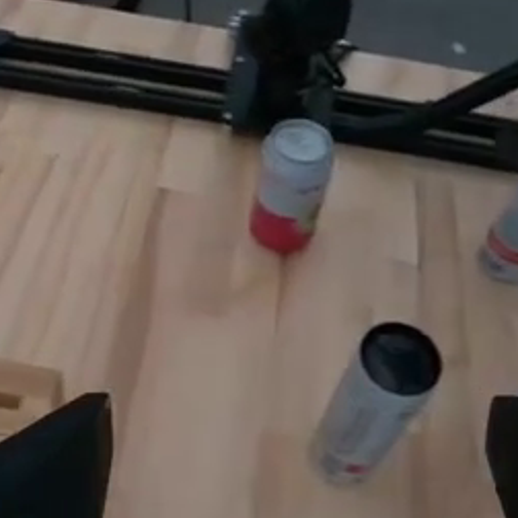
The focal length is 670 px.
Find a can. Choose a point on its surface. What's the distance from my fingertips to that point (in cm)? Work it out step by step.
Where the fingertips would meet: at (314, 432), depth ≈ 11.0 cm
Can: at (393, 373), depth ≈ 42.4 cm
Forward = object depth − fingertip depth = 42.4 − 11.0 = 31.4 cm
Right of the fingertips ≈ 7.9 cm
Down from the fingertips ≈ 1.7 cm
Straight-line distance = √(forward² + right² + down²) = √(31.4² + 7.9² + 1.7²) = 32.4 cm
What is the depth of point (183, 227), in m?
0.675
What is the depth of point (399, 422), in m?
0.450
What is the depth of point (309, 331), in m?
0.621
